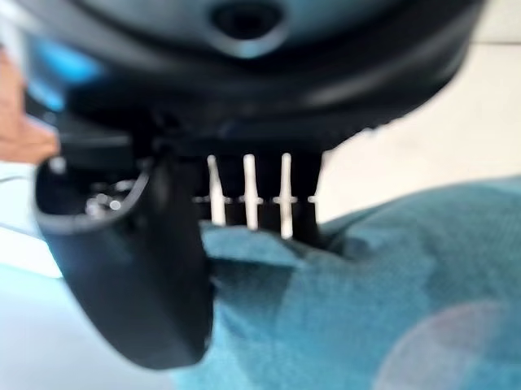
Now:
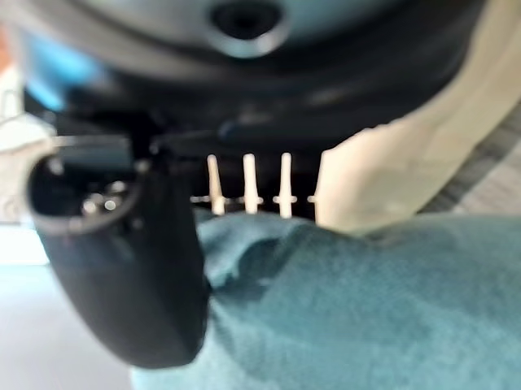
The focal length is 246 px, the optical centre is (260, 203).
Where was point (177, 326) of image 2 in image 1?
on the gripper
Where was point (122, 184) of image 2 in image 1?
moved
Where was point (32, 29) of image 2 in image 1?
on the gripper
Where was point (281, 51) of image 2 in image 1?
on the gripper
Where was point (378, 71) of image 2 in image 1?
on the gripper
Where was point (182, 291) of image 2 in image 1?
on the gripper
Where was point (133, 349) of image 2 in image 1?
on the gripper
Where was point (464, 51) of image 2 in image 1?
on the gripper
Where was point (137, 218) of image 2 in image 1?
on the gripper
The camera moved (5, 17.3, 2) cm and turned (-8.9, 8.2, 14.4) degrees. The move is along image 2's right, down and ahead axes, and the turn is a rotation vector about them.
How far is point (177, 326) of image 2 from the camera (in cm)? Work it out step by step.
In image 1: it moves with the camera, so can't triangulate
Depth by eye ≈ 9.5 cm
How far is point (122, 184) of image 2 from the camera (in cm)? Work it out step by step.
In image 1: it moved, so can't triangulate
Depth by eye ≈ 7.2 cm
